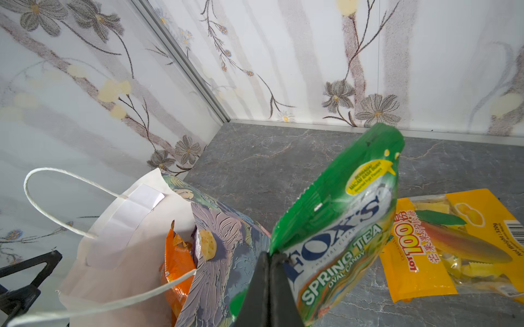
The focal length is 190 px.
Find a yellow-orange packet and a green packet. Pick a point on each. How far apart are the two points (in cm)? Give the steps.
Yellow-orange packet: pixel (453, 250), depth ≈ 23.3 cm
Green packet: pixel (332, 232), depth ≈ 9.7 cm
Gap across the image ≈ 21.3 cm
Depth gap = 23.3 − 9.7 = 13.6 cm
Total distance = √(gap across the image² + depth gap²) = √(21.3² + 13.6²) = 25.3 cm
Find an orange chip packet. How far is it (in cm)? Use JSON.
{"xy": [179, 263], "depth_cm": 25.2}
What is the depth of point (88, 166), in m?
0.52
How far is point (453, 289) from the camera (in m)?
0.21
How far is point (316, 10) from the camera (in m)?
0.37
